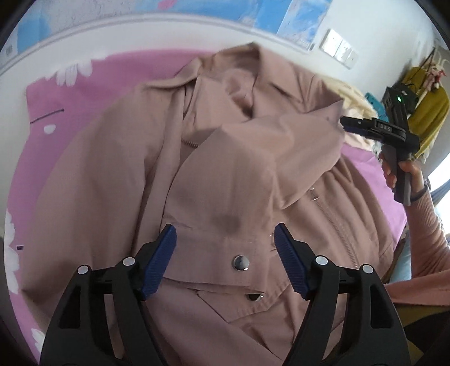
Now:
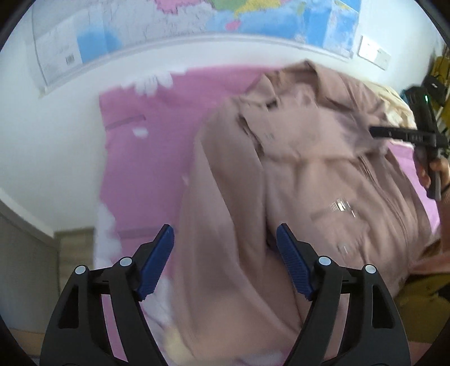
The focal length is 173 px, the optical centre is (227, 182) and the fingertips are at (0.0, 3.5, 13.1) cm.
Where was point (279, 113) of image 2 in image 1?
[195, 94]
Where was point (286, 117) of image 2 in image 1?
[204, 100]
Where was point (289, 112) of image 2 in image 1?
[209, 94]
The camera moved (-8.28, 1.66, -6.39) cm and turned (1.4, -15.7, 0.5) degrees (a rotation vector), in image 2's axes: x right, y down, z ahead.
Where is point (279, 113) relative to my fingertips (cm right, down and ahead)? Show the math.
In image 1: (195, 94)
Lens distortion: too large to triangulate
Depth: about 29.3 cm
Right of the camera: about 9.8 cm
Down from the camera: about -12.8 cm
Offset = (right, down, depth) - fingertips = (9.8, -12.8, 29.3) - (0.0, 3.5, 13.1) = (9.8, -16.3, 16.2) cm
Between the fingers? no
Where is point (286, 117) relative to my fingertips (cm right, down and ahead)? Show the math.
In image 1: (204, 100)
Lens distortion: too large to triangulate
Depth: about 28.8 cm
Right of the camera: about 10.9 cm
Down from the camera: about -11.9 cm
Offset = (right, down, depth) - fingertips = (10.9, -11.9, 28.8) - (0.0, 3.5, 13.1) = (10.9, -15.4, 15.7) cm
Between the fingers? no
